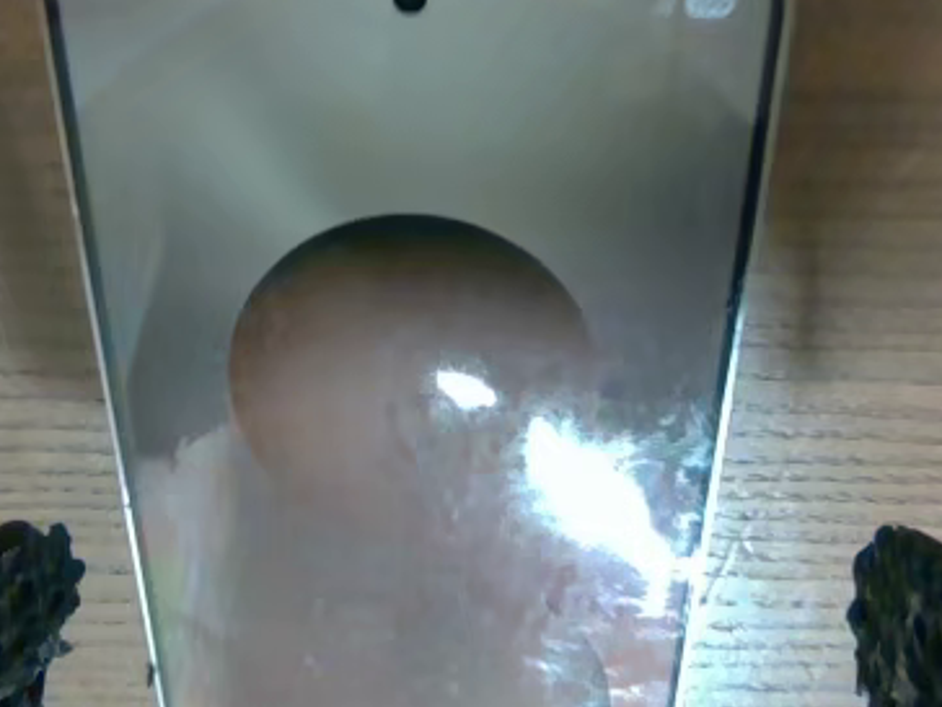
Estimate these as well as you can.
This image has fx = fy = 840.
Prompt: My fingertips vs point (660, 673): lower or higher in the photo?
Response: higher

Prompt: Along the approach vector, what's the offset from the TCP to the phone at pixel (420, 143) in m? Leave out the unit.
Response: 0.019

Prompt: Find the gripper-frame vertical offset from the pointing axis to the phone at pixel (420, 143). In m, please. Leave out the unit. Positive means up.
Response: 0.045

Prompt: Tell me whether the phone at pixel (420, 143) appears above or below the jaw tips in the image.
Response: above

